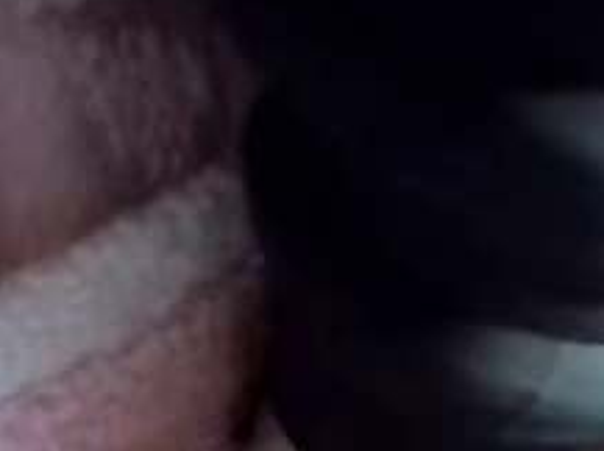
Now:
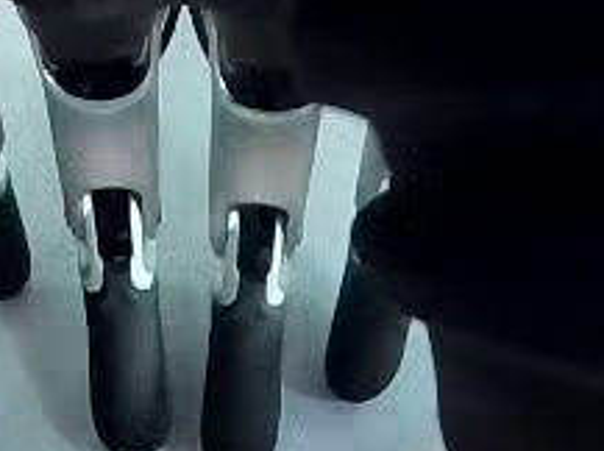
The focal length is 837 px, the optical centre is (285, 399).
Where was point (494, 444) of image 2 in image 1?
on the gripper
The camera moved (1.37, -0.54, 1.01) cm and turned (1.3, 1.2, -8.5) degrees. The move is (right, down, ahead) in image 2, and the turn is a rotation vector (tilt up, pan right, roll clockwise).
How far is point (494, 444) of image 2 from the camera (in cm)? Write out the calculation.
Same point in image 1: it moves with the camera, so can't triangulate
Estimated depth ≈ 6.4 cm
